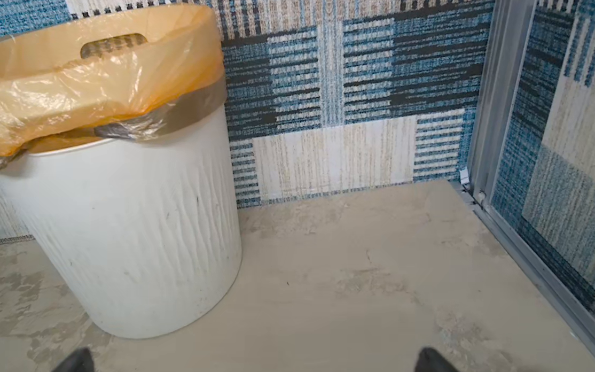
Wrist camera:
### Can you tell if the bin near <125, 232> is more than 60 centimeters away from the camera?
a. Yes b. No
b. No

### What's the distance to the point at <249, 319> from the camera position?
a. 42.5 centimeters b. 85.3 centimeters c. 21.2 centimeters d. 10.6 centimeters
a. 42.5 centimeters

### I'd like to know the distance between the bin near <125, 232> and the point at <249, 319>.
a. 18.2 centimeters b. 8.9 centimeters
a. 18.2 centimeters

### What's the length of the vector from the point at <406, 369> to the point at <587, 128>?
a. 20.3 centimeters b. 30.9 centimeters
b. 30.9 centimeters

